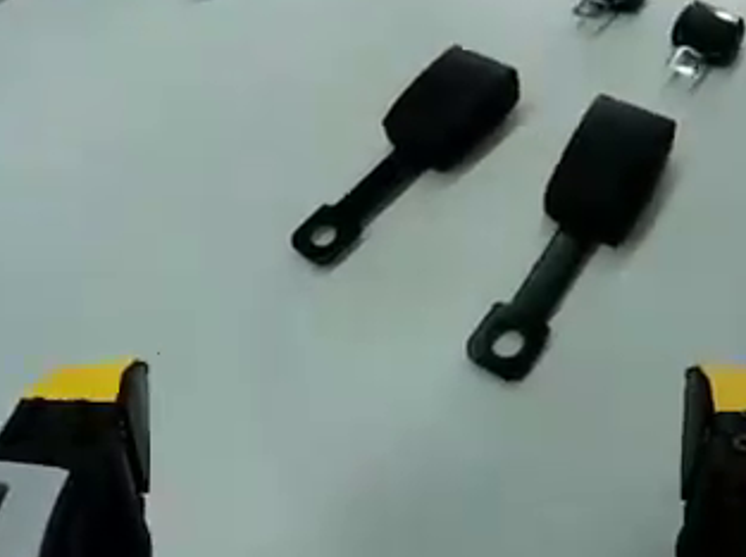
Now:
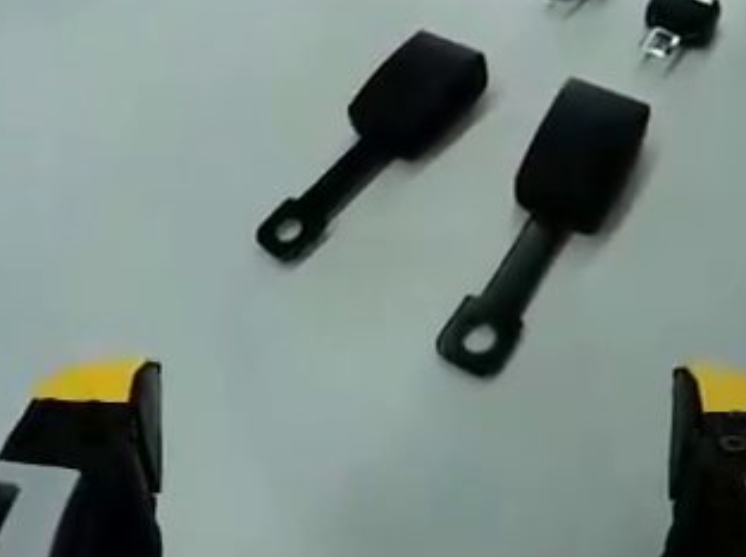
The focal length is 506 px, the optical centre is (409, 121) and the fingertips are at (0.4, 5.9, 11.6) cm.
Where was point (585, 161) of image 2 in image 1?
[612, 175]
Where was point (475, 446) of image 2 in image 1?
[501, 447]
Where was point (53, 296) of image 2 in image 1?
[78, 297]
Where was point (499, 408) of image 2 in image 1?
[526, 411]
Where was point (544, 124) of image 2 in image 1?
[574, 139]
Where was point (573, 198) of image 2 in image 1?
[601, 211]
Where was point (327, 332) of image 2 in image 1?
[359, 335]
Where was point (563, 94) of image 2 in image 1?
[592, 109]
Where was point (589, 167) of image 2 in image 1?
[617, 181]
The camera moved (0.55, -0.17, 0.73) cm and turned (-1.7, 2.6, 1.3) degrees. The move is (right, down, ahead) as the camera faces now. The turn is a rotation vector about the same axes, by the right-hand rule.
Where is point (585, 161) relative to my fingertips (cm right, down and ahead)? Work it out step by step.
Match in image 1: (612, 175)
Lens distortion: small
With the camera's turn undone = (612, 175) rotated by (1.7, -2.6, -1.3) degrees = (586, 155)
Disparity in y = 155 − 161 = -6 px, too small to triangulate
Estimated depth ≈ 21.7 cm
Right of the camera ≈ 7.9 cm
Down from the camera ≈ 1.8 cm
From the fingertips = (right, down, depth) − fingertips = (7.9, 1.8, 21.7) − (0.4, 5.9, 11.6) = (7.5, -4.1, 10.1) cm
Between the fingers? no
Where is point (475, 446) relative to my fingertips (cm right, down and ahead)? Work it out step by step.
Match in image 1: (501, 447)
Lens distortion: too large to triangulate
Estimated depth ≈ 16.1 cm
Right of the camera ≈ 2.5 cm
Down from the camera ≈ 12.3 cm
From the fingertips = (right, down, depth) − fingertips = (2.5, 12.3, 16.1) − (0.4, 5.9, 11.6) = (2.1, 6.4, 4.5) cm
Between the fingers? no
